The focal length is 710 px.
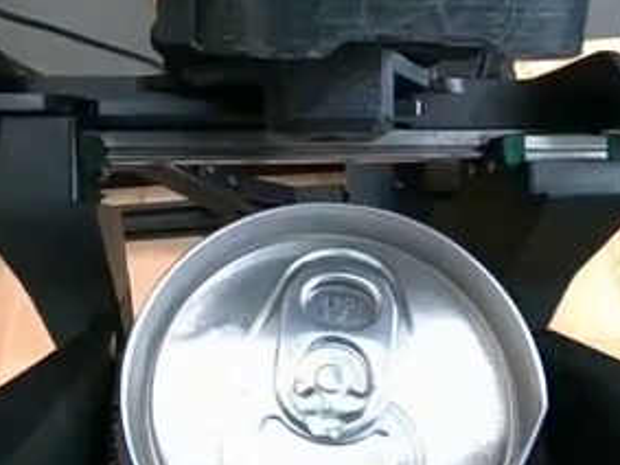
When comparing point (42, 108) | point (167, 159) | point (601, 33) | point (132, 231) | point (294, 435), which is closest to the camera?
point (294, 435)

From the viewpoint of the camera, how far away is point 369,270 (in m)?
0.093

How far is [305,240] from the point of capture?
0.307 ft

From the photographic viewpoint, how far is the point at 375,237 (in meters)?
0.095

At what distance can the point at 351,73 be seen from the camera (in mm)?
120

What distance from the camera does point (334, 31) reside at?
0.280 ft

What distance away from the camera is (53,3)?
214.7 cm

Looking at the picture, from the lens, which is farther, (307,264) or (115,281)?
(115,281)

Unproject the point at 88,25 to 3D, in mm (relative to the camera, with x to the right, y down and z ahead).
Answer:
(-661, -616, 2075)

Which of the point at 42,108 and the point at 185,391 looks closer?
the point at 185,391

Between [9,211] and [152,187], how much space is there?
1.378 feet

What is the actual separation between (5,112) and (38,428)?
2.85 inches

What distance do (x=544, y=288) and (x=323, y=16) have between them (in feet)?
0.304

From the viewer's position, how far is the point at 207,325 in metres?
0.090

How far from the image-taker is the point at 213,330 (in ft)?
0.295

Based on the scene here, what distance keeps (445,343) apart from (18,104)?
0.086 m

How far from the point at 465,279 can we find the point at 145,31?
209.4 cm

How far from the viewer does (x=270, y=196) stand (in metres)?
0.480

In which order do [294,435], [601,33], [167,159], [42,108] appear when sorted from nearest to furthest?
[294,435] < [42,108] < [167,159] < [601,33]

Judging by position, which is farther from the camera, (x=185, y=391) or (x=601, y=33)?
(x=601, y=33)

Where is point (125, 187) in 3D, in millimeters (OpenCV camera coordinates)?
(-142, -34, 538)

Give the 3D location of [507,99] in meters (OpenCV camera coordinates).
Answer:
(0.044, -0.029, 0.160)

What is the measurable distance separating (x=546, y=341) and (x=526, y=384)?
14 millimetres
